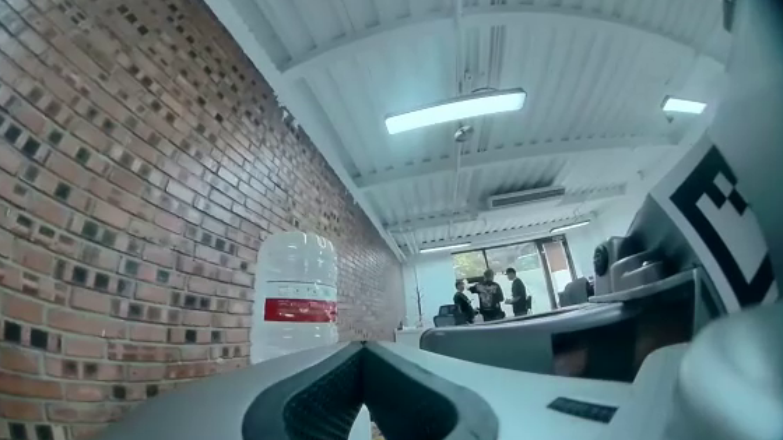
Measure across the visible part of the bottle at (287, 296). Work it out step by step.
Actual size: about 21.1 cm
Edge pixels: (255, 297), (336, 295)
Size in the image = sqrt((336 - 255)^2 + (297 - 295)^2) = 81 px
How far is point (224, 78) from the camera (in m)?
0.78
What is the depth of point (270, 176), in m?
1.09
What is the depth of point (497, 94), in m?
1.28
